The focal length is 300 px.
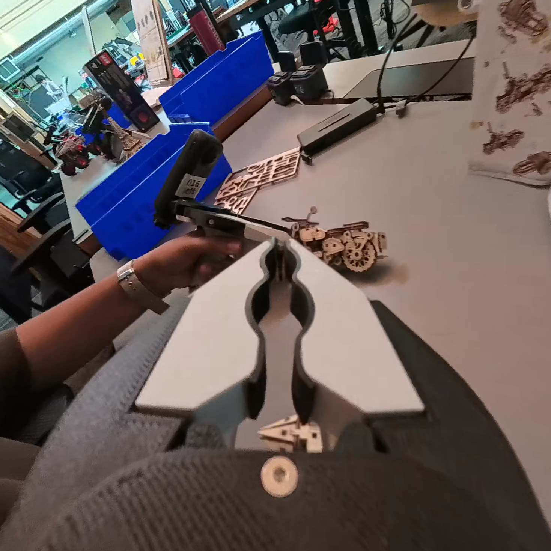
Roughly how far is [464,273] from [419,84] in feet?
1.292

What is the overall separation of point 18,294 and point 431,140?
1.306 metres

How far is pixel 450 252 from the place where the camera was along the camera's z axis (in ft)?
0.913

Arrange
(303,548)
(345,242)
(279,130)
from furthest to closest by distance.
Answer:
(279,130)
(345,242)
(303,548)

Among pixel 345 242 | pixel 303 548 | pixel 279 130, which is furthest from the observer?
pixel 279 130

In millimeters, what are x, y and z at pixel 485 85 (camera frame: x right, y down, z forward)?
(192, -174, 266)

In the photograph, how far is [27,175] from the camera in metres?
3.500

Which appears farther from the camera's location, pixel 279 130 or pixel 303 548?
pixel 279 130

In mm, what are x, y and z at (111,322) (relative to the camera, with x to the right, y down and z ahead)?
(-212, 60, 401)

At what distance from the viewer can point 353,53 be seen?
216.9cm

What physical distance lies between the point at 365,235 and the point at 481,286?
0.106m

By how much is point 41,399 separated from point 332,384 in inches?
18.14

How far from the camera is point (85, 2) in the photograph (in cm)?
472.6

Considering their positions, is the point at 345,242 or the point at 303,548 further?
the point at 345,242

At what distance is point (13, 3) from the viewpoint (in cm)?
451.8

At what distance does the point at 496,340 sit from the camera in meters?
0.219

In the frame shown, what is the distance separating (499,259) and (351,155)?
27.6 centimetres

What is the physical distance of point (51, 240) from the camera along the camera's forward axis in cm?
95.1

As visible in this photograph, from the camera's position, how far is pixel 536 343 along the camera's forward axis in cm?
20.6

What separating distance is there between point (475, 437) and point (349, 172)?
41.9 centimetres

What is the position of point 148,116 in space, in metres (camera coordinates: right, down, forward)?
(-0.486, -0.621, 1.164)

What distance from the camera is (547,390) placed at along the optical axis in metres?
0.189
